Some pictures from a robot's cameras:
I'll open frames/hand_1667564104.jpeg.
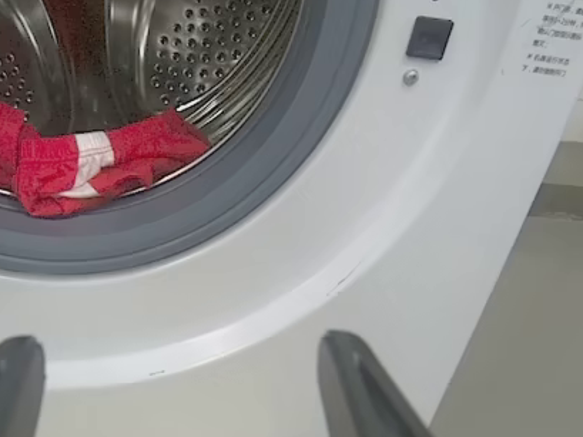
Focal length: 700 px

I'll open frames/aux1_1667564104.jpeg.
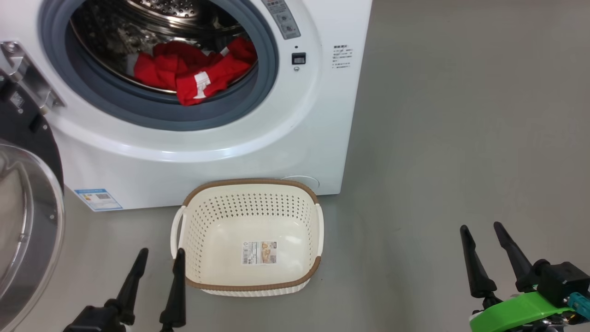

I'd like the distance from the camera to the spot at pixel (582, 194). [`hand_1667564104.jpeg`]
From where the picture was taken, the spot at pixel (582, 194) is about 1393 millimetres away.
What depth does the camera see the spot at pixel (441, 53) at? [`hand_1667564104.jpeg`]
The distance from the camera to the spot at pixel (441, 53) comes out to 398 millimetres.
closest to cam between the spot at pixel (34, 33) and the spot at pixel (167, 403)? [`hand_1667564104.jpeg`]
For the spot at pixel (34, 33) versus the spot at pixel (167, 403), closer to the camera is the spot at pixel (167, 403).
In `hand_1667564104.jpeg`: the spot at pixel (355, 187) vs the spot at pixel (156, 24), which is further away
Of the spot at pixel (355, 187) and the spot at pixel (156, 24), the one farther from the camera is the spot at pixel (156, 24).
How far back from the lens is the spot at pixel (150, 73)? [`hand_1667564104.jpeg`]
The camera is separated from the spot at pixel (150, 73) by 660 millimetres.
